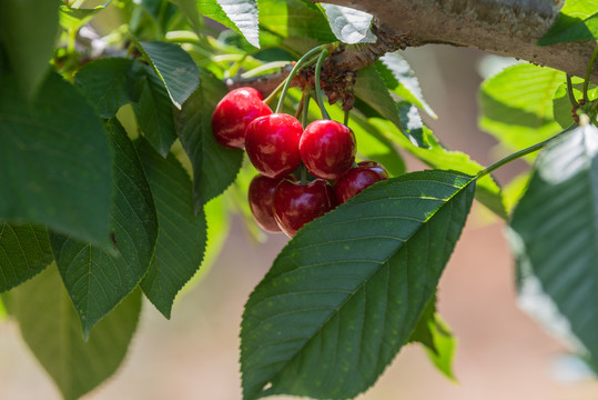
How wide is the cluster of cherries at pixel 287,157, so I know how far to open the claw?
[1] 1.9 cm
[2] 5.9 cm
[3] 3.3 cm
2
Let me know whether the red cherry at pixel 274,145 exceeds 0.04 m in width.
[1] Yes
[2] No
2
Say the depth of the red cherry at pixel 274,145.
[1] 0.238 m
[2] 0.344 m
2
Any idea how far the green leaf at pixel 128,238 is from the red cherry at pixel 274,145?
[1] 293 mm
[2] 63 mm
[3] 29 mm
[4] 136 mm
2
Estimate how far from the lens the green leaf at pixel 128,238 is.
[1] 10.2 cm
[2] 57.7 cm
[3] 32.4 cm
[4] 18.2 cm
3
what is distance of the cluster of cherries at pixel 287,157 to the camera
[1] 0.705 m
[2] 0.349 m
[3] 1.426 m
2
